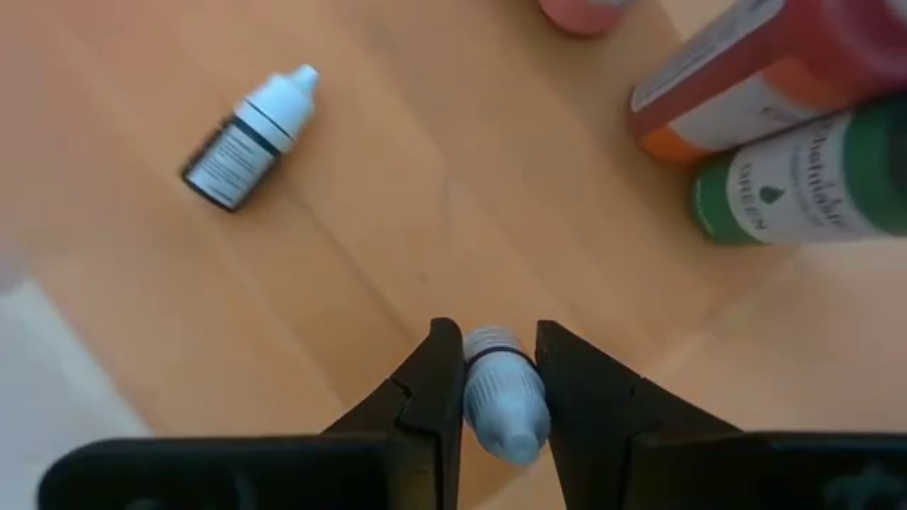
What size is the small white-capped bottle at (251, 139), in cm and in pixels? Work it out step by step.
True size ≈ 4.9 cm
Opposite edges: (202, 196), (314, 69)
Size in the image = sqrt((314 - 202)^2 + (196 - 69)^2) = 169 px
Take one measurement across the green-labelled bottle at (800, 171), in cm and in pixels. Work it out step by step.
True size ≈ 2.9 cm
Opposite edges: (798, 128), (804, 242)
Size in the image = sqrt((804 - 798)^2 + (242 - 128)^2) = 114 px
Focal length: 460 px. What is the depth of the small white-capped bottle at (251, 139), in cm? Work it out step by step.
Depth = focal length * true size / size in the image = 460 * 4.9 / 169 = 13.3 cm
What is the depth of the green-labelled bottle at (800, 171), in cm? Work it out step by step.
Depth = focal length * true size / size in the image = 460 * 2.9 / 114 = 11.7 cm
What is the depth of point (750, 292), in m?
0.16
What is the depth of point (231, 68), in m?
0.15
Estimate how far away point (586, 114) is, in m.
0.16
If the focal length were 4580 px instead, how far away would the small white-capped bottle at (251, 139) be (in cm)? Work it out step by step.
Depth = focal length * true size / size in the image = 4580 * 4.9 / 169 = 132.8 cm
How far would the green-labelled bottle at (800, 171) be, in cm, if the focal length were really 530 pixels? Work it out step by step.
Depth = focal length * true size / size in the image = 530 * 2.9 / 114 = 13.5 cm
